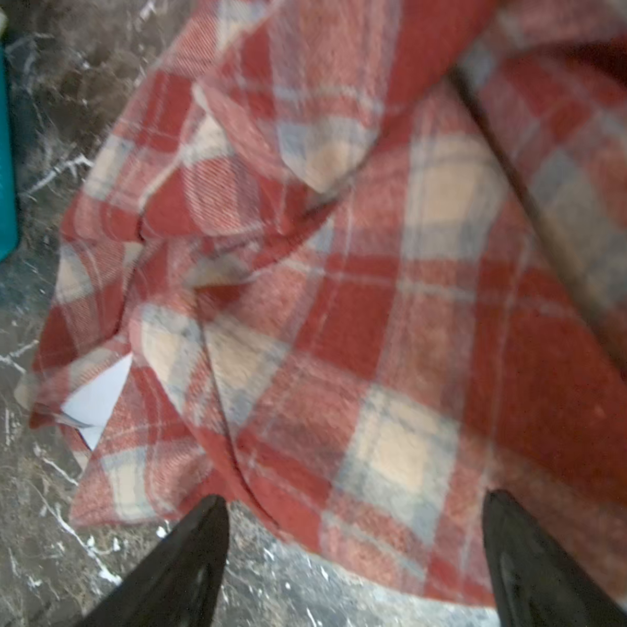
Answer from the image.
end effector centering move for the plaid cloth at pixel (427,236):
0.028 metres to the right, 0.052 metres up
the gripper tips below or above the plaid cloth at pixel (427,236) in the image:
below
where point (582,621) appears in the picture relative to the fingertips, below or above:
below
